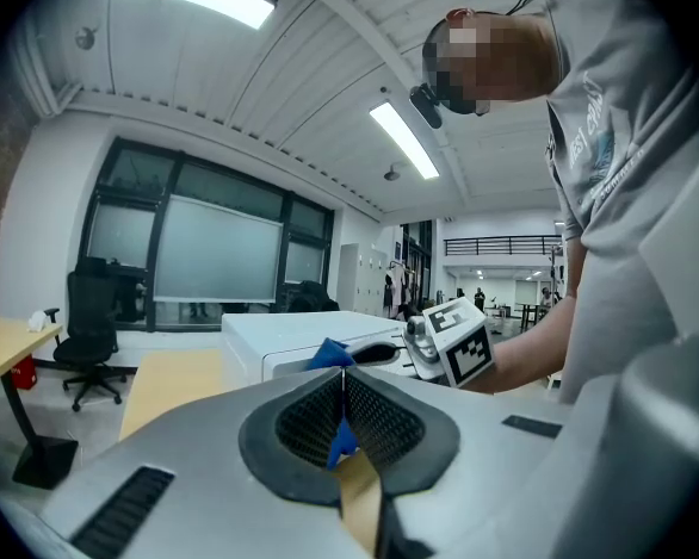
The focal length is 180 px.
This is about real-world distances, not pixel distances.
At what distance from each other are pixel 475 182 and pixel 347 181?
2121 mm

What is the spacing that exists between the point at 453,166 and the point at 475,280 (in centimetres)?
498.3

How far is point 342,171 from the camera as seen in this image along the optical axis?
2.611 metres

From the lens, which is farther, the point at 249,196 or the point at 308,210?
the point at 308,210

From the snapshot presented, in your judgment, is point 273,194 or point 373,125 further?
point 273,194

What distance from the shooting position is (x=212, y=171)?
6.215 ft

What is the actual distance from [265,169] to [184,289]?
1918 millimetres

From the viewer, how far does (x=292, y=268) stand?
2.909 m

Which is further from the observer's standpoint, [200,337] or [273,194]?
[273,194]

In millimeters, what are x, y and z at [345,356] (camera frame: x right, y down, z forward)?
(-5, 97, 215)

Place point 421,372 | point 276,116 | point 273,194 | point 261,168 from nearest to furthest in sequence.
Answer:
point 421,372
point 276,116
point 261,168
point 273,194

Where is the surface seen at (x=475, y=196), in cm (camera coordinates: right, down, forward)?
(225.9, -148.7, 270.0)

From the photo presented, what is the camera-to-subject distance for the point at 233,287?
2220mm

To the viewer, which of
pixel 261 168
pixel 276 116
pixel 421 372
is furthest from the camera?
pixel 261 168

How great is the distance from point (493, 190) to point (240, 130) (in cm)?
387.0

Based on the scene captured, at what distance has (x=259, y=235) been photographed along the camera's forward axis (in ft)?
8.116

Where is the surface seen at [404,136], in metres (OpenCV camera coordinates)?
(0.528, -1.338, 1.391)

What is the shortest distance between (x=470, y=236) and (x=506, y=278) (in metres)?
1.957

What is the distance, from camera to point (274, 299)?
2667 millimetres

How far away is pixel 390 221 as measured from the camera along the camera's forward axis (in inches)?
154.18

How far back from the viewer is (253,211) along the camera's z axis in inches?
95.68

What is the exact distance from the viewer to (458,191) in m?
2.712

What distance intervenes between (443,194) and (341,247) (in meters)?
2.115
